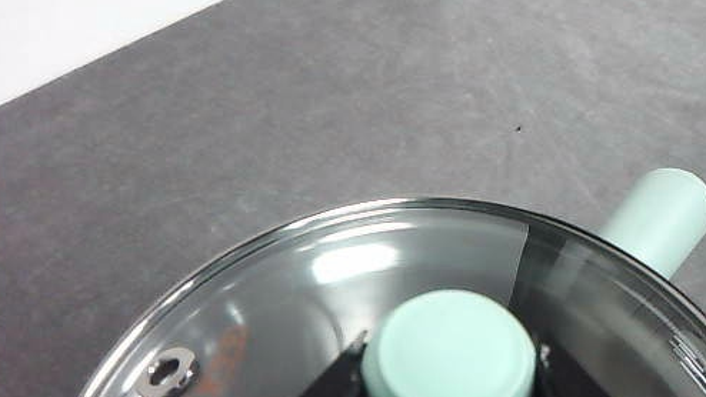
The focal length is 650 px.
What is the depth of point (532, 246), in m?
0.20
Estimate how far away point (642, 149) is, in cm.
44.7
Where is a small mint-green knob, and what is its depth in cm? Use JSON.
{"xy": [448, 366], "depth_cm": 10.7}
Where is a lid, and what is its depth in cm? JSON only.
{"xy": [213, 364], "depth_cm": 17.2}
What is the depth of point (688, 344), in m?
0.18
